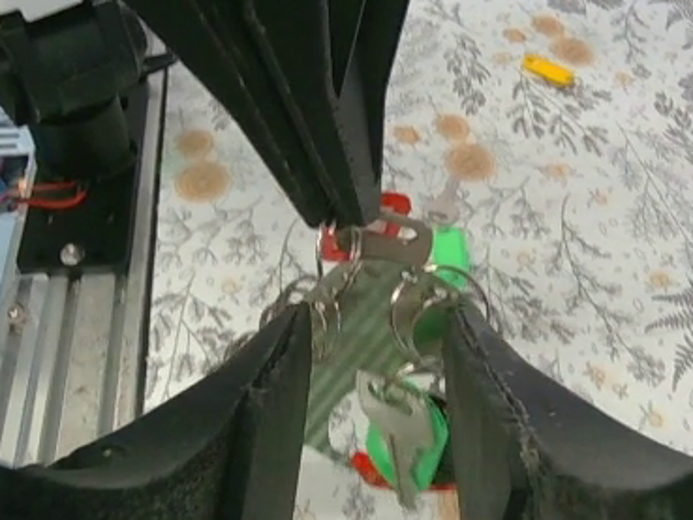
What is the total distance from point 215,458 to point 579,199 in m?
0.506

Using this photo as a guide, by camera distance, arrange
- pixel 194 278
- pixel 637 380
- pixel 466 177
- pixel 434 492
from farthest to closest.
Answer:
pixel 466 177
pixel 194 278
pixel 637 380
pixel 434 492

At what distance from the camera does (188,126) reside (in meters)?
0.572

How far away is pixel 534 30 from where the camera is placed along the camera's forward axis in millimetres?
665

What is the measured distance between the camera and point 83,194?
51.3 centimetres

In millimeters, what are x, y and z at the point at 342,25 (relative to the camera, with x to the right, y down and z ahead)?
(-1, -47, 144)

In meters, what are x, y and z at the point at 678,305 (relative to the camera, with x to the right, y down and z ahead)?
(0.226, 0.031, 0.490)

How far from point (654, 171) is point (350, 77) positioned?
47.7cm

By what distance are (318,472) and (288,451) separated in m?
0.312

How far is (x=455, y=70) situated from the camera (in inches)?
24.67

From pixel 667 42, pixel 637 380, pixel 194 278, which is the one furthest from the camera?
pixel 667 42

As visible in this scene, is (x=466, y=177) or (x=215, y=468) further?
(x=466, y=177)

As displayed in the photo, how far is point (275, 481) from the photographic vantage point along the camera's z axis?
102 millimetres

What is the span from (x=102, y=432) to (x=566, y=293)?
0.303 meters

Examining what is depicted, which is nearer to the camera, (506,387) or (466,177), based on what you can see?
(506,387)

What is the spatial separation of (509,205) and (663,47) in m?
0.265

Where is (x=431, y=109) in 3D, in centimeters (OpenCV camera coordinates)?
(6.9, -12.3, 59.5)

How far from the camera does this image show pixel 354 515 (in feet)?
1.316

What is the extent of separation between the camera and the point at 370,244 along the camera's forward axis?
16.9 cm

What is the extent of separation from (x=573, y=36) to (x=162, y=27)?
0.611 metres

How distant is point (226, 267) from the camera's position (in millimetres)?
494

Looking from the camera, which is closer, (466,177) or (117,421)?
(117,421)

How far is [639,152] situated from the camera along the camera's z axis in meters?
0.576
